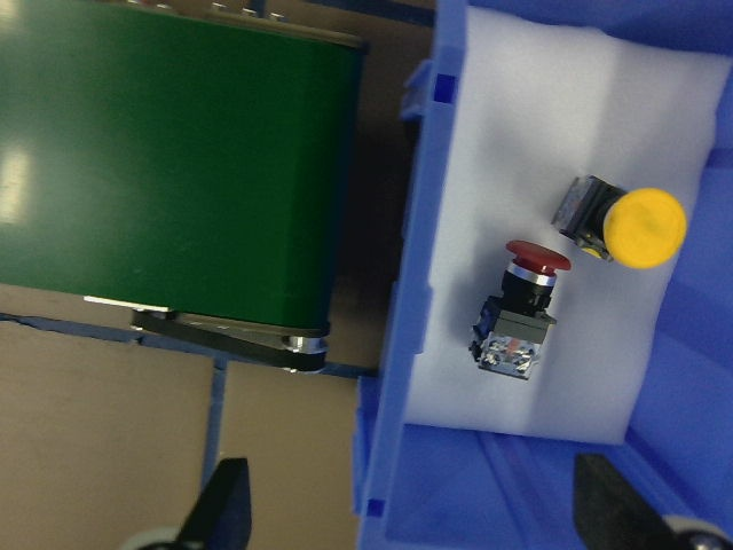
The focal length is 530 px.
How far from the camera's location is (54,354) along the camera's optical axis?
1.220 ft

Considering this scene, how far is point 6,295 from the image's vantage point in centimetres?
36.0

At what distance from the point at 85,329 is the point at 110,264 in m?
0.111

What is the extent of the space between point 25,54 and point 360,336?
0.250 metres

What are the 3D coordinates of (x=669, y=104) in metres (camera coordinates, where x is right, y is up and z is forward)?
(0.177, 0.100, 0.312)

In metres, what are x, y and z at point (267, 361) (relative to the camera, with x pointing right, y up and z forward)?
(-0.058, -0.049, 0.303)

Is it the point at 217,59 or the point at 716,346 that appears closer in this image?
the point at 217,59

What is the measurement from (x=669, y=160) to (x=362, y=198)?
0.620ft

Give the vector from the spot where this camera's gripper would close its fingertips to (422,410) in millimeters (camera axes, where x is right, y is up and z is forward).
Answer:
(24, -33, 195)

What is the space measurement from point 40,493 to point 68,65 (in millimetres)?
316

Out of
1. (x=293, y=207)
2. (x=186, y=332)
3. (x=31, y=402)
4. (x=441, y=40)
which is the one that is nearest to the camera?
(x=441, y=40)

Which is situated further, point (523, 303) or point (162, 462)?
point (162, 462)

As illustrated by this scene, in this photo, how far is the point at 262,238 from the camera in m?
0.285

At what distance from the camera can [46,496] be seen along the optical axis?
0.399 metres

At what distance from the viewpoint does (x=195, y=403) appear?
0.384 meters

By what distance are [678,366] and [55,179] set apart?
1.214 ft

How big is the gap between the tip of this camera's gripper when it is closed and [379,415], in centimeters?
7.9

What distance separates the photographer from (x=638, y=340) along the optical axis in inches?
13.71

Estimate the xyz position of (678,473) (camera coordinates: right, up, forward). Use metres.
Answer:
(0.183, -0.117, 0.313)

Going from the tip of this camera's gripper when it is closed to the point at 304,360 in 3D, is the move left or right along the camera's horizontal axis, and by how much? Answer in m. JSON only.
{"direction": "left", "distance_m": 0.049}

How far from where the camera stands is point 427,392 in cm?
35.2

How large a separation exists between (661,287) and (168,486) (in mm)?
375

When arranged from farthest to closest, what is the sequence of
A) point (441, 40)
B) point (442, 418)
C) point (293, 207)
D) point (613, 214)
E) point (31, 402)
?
1. point (31, 402)
2. point (442, 418)
3. point (293, 207)
4. point (613, 214)
5. point (441, 40)

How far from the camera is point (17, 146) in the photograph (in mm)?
269

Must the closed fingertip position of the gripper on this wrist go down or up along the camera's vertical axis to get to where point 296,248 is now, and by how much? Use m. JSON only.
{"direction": "up", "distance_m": 0.072}

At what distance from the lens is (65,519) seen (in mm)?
404
